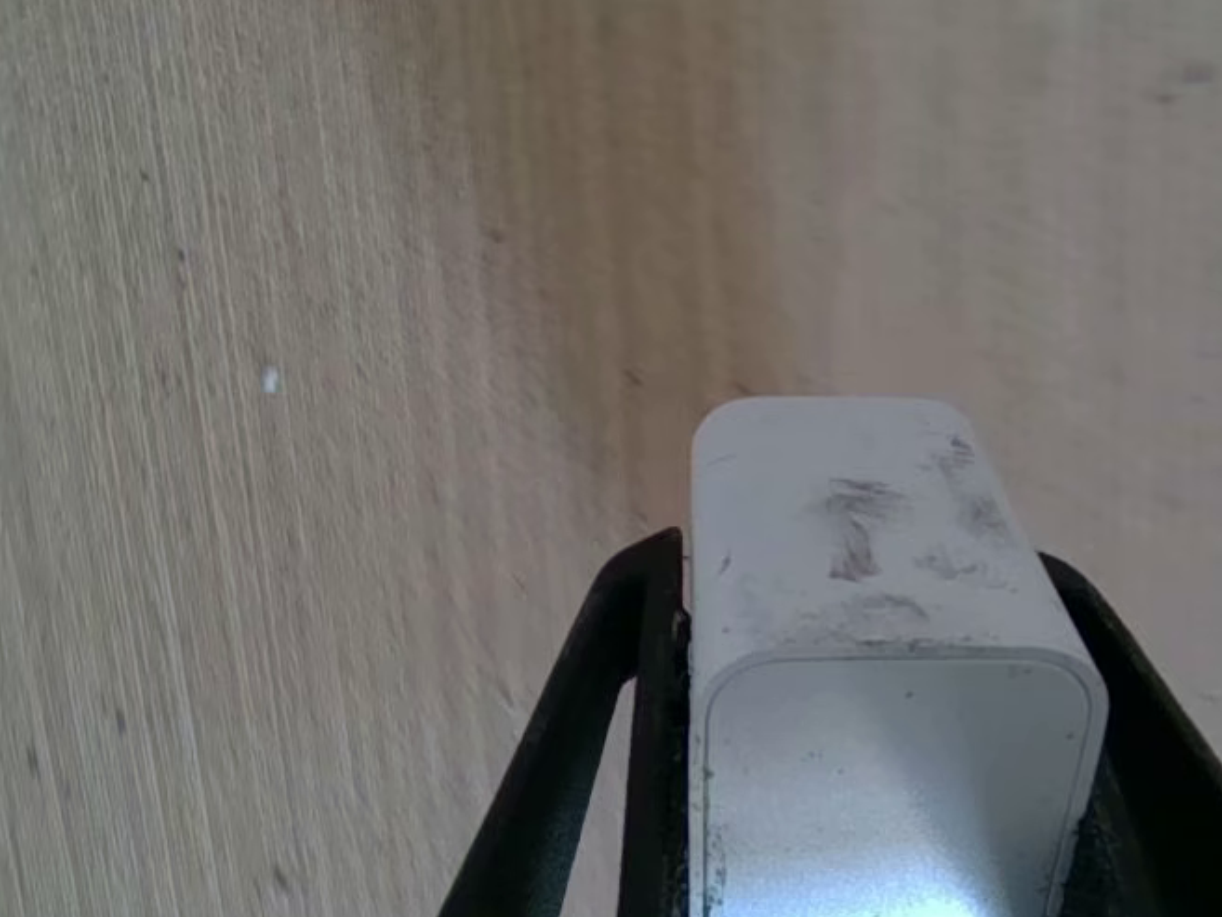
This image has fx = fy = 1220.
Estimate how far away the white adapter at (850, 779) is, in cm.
9.4
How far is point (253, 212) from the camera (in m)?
0.156
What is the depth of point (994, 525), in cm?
10.3
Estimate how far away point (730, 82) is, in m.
0.157
